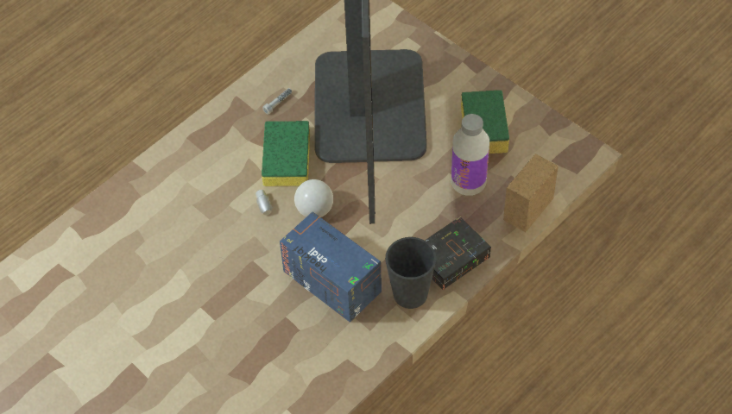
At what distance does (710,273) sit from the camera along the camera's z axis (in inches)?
105.25

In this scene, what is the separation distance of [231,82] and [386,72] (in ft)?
2.849

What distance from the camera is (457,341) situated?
260.0 centimetres

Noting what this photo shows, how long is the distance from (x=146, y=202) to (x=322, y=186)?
0.270 meters

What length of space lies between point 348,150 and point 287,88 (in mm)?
165

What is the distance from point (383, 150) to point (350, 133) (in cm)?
6.1

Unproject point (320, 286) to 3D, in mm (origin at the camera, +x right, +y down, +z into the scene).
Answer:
(-63, 110, 1918)

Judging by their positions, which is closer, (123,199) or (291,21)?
(123,199)

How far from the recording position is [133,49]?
10.001 feet

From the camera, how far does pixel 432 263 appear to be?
188.5cm

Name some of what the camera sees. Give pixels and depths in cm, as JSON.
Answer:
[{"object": "cup", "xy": [410, 265], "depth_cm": 193.8}, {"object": "box", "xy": [331, 266], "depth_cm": 188.9}]

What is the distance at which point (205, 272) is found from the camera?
6.505ft

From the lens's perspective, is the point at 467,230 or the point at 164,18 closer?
the point at 467,230

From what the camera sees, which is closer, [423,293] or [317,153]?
[423,293]

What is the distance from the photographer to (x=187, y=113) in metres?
2.938

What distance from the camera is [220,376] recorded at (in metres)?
1.884

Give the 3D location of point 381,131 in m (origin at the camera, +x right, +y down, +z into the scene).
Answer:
(0.024, -0.115, 2.113)

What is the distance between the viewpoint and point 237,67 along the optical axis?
118.52 inches
